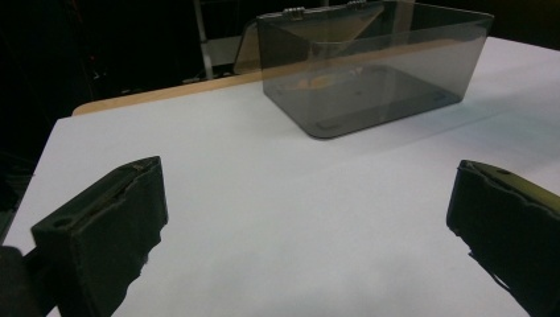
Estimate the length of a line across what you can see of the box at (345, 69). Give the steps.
Actual size: about 25.8 cm
Edge pixels: (263, 80), (481, 51)
Size in the image = sqrt((481 - 263)^2 + (80 - 51)^2) = 220 px
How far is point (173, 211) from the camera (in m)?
0.229
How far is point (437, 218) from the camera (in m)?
0.213
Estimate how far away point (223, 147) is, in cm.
30.1
